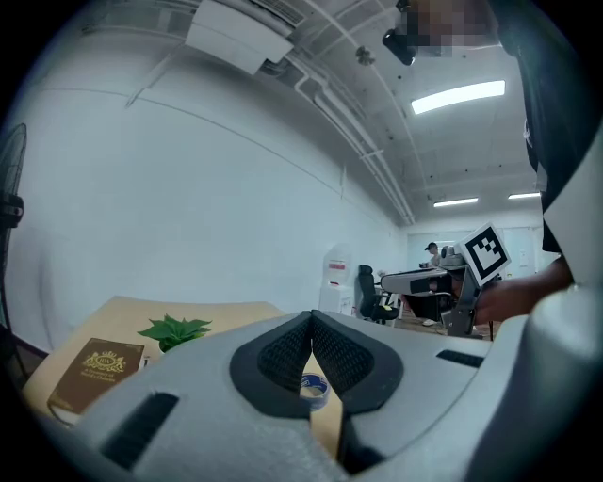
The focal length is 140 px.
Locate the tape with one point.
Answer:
(314, 385)

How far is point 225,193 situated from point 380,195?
3412mm

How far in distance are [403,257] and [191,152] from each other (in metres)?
5.443

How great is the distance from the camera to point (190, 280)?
78.8cm

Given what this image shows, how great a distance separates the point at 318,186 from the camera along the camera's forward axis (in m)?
1.703

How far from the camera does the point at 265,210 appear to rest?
3.950ft

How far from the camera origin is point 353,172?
93.41 inches

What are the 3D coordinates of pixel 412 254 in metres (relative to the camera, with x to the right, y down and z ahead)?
(3.517, 0.439, 4.011)

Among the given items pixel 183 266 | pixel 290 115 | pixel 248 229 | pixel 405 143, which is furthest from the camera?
pixel 405 143

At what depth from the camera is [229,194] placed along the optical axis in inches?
39.37

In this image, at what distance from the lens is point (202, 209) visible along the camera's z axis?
86.4 centimetres

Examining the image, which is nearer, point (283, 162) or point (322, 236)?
point (283, 162)

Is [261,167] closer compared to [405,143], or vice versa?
[261,167]

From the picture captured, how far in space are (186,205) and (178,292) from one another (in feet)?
1.909

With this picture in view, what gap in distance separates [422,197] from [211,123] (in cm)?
539.8

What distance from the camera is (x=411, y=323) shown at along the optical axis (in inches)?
86.84

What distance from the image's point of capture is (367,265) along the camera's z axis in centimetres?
248.8

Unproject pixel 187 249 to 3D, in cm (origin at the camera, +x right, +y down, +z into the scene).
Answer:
(-77.9, 5.8, 78.8)
